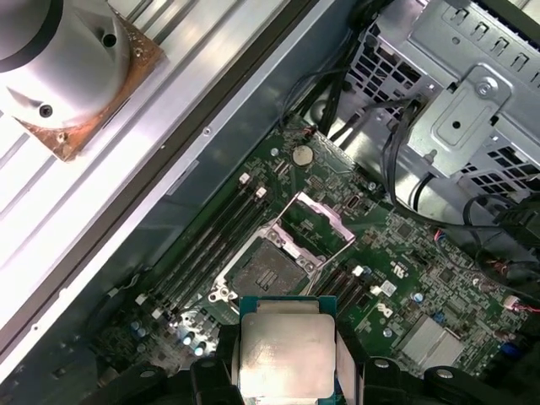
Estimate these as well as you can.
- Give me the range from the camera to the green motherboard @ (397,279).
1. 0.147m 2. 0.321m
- 2
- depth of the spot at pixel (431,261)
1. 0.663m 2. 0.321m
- 2
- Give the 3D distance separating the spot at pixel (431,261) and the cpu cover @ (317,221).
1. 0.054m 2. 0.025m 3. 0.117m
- 3
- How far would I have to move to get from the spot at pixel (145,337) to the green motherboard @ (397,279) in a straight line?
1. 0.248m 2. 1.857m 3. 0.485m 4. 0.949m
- 1
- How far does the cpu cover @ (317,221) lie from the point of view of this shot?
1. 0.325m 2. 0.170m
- 1
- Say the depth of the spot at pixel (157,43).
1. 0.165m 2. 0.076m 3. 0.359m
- 3
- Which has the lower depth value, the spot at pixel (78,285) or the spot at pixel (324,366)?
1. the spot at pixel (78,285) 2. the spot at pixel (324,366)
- 2
